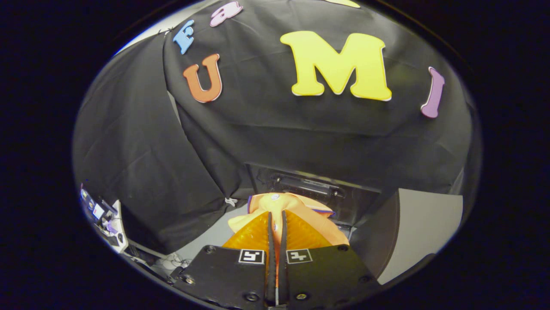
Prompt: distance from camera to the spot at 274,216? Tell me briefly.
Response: Its depth is about 5.1 inches.

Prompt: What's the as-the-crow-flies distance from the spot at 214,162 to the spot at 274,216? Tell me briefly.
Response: Close to 41.0 inches.

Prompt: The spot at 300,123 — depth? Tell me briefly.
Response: I'd say 22.4 inches.

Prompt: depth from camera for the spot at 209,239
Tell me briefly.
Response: Roughly 43.7 inches from the viewpoint.

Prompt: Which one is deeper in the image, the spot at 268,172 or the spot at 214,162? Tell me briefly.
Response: My answer is the spot at 214,162.

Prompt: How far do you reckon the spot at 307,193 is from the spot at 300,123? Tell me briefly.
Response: My estimate is 14.0 inches.

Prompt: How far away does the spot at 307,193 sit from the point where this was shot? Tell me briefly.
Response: It's roughly 13.2 inches from the lens.

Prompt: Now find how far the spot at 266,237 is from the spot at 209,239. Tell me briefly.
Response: Estimated: 63.5 inches.

